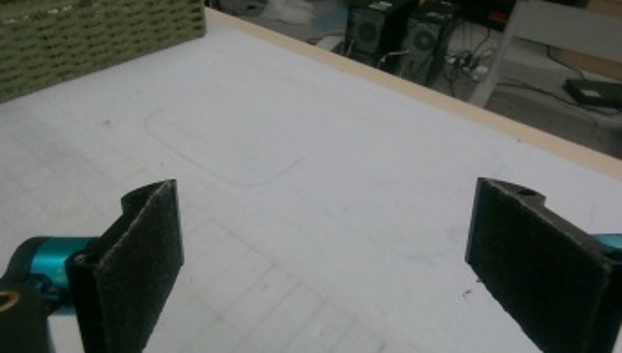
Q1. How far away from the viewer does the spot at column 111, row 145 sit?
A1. That's 31.9 cm.

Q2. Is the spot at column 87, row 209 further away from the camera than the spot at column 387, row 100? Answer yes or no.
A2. No

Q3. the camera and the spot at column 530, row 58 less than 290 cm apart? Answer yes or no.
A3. Yes

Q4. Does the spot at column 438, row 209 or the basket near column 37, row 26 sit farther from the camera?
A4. The basket near column 37, row 26 is farther.

